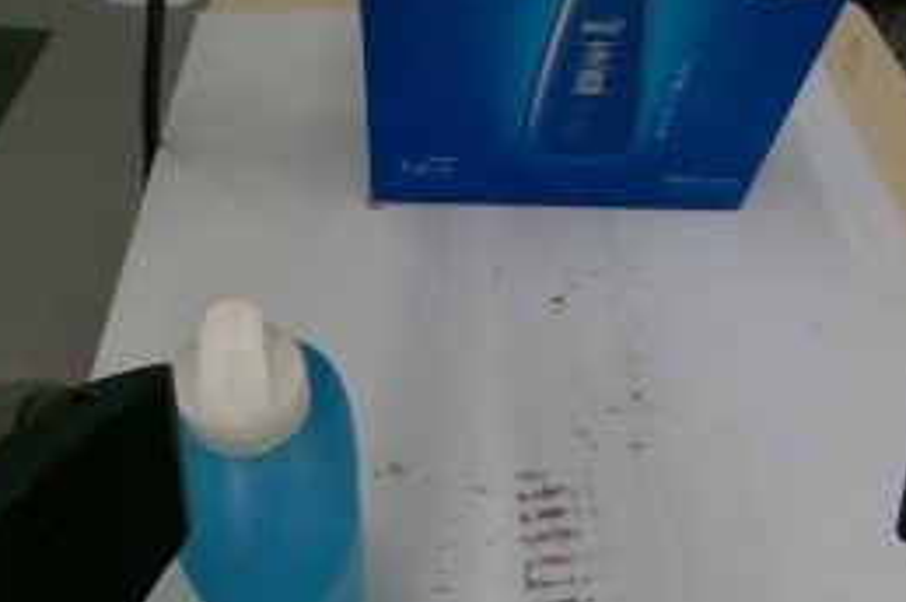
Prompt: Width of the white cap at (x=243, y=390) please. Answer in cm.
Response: 3.2 centimetres

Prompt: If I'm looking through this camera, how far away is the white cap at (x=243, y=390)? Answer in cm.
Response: 18.1 centimetres

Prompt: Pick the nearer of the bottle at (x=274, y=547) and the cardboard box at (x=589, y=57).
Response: The bottle

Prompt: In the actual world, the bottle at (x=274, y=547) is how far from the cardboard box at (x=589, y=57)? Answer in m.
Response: 0.317 metres

